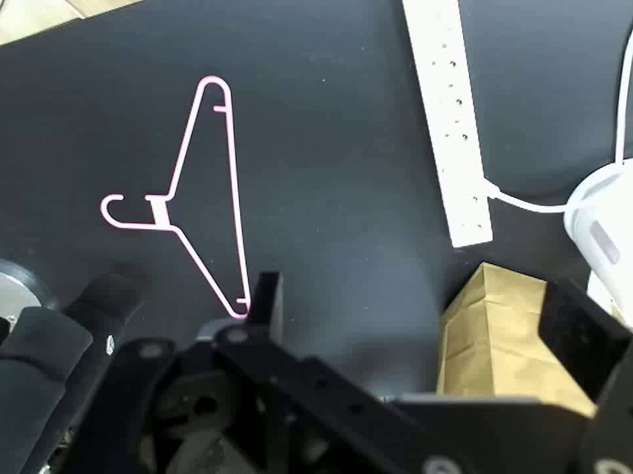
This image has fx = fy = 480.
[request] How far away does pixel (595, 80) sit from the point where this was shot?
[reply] 526 mm
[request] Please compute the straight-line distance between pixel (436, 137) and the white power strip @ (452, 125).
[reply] 22 mm
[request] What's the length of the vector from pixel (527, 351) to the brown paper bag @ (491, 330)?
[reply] 47 mm
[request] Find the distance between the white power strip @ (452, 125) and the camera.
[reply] 548 mm
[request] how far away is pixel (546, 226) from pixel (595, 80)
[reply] 191 mm
